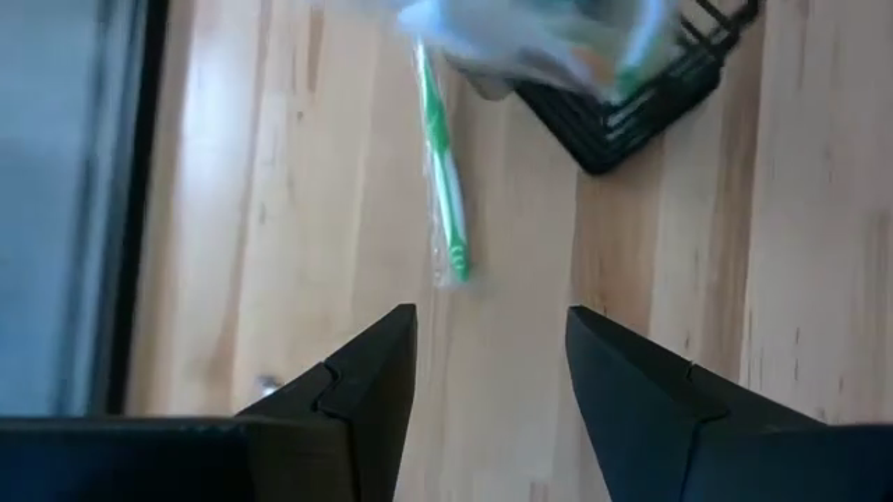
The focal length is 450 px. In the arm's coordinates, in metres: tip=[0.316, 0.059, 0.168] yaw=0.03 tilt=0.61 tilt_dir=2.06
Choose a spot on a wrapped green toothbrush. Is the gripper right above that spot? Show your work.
Wrapped green toothbrush: at (445, 181)
Going straight down, the gripper lands at: (551, 339)
Offset right in the image ≈ -0.057 m
Offset up in the image ≈ 0.096 m
Image right, in the arm's axes = (cos(yaw), sin(yaw)) = (cos(0.03), sin(0.03)) = (1.000, 0.030)
Image up, in the arm's axes = (-sin(yaw), cos(yaw)) = (-0.030, 1.000)
Move = offset right × image right + offset up × image up = -0.057 × (1.000, 0.030) + 0.096 × (-0.030, 1.000) = (-0.060, 0.094) m
New position = tip + move = (0.316, 0.059) + (-0.060, 0.094) = (0.256, 0.153) m
Length of the move = √((-0.060)² + 0.094²) = 0.112 m
Lined up (within 0.02 m)? 0.112 ≥ 0.02, so no
